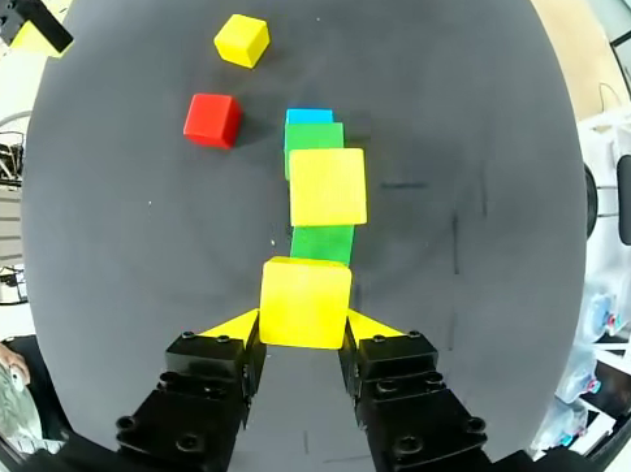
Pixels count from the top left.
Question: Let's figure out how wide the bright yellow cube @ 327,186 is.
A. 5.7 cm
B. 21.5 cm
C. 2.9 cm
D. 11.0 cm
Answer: C

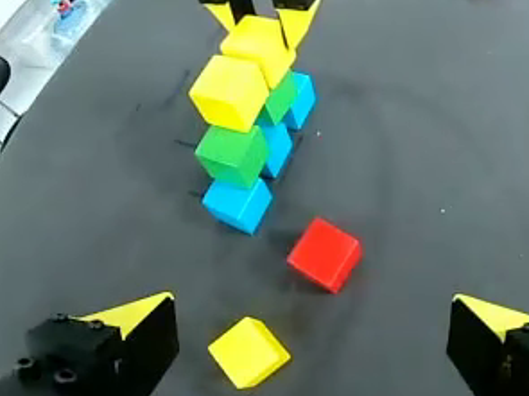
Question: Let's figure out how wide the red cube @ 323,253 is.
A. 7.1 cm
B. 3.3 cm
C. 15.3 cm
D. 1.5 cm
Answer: B

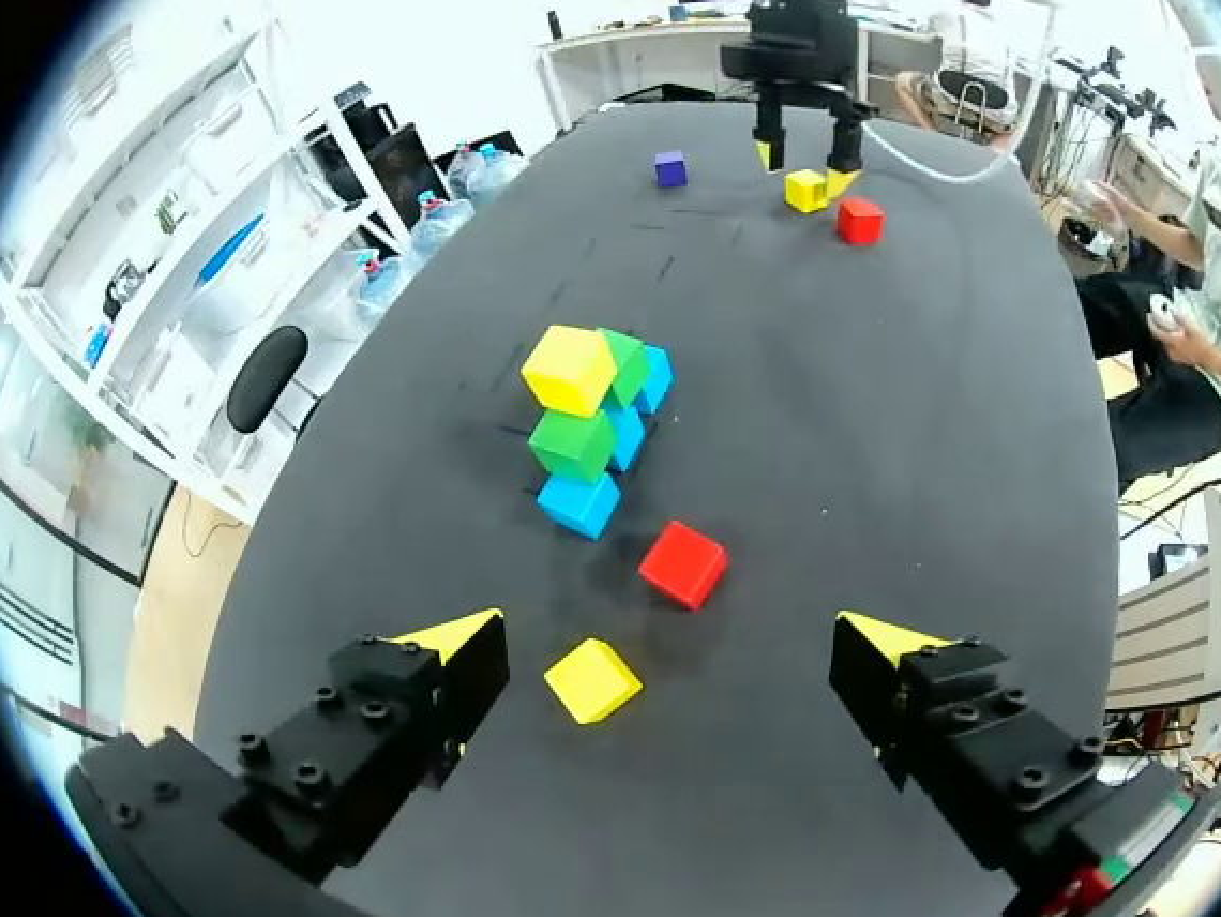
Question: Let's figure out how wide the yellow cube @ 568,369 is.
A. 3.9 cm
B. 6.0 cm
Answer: A

